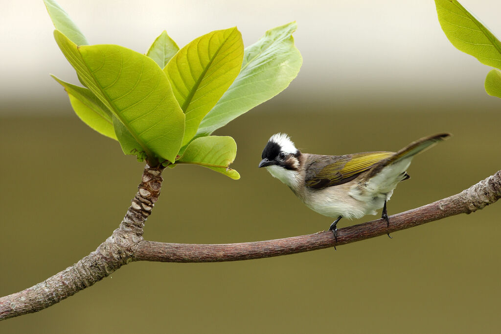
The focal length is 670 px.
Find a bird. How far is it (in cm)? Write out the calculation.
Position in the image: (341, 176)
Edge pixels: (258, 165), (409, 178)
Size in pixels = sqrt((409 - 258)^2 + (178 - 165)^2) = 152 px
Real size ≈ 13.3 cm
Distance from the camera = focal length * real size / size in pixels = 670 * 13.3 / 152 = 58.6 cm
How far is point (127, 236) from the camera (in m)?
0.410
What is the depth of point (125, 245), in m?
0.408
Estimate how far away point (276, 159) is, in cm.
60.9
